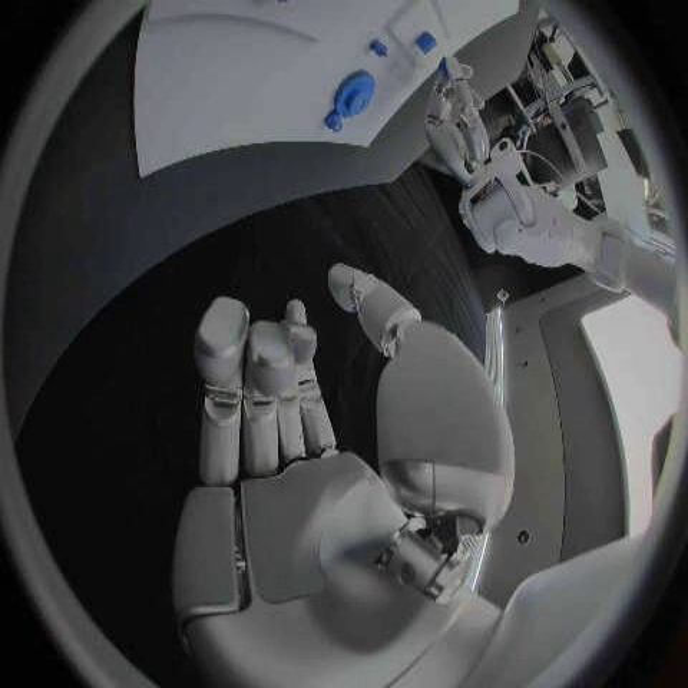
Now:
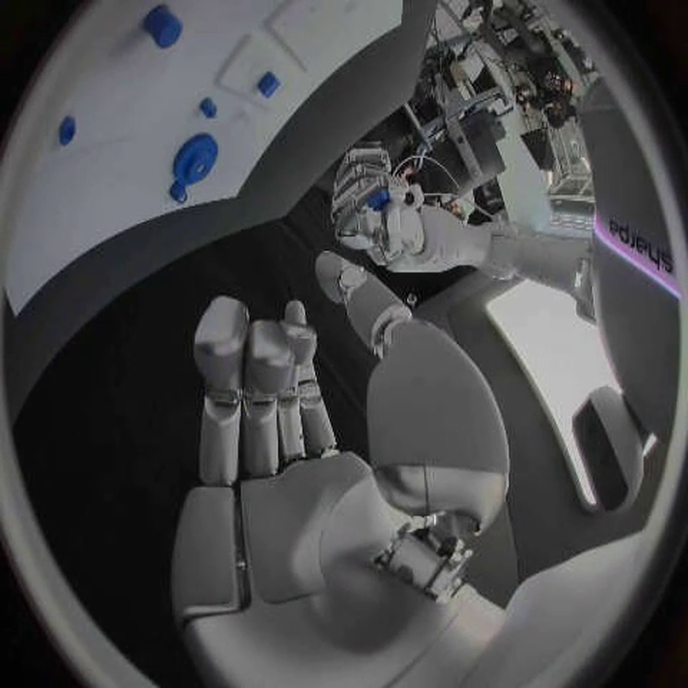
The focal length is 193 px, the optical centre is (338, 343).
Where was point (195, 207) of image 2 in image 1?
[337, 145]
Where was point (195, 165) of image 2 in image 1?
[356, 100]
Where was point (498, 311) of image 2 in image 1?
[591, 326]
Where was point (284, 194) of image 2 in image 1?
[399, 158]
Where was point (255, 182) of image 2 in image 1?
[384, 138]
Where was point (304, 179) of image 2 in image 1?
[418, 147]
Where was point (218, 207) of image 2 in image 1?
[351, 153]
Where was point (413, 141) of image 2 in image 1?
[515, 121]
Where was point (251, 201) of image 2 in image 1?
[375, 157]
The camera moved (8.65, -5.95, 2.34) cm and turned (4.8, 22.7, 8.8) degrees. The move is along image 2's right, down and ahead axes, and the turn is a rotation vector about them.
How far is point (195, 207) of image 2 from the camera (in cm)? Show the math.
Match in image 1: (337, 145)
Lens distortion: too large to triangulate
Depth ≈ 23.8 cm
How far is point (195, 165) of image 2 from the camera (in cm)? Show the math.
Match in image 1: (356, 100)
Lens distortion: too large to triangulate
Depth ≈ 15.2 cm
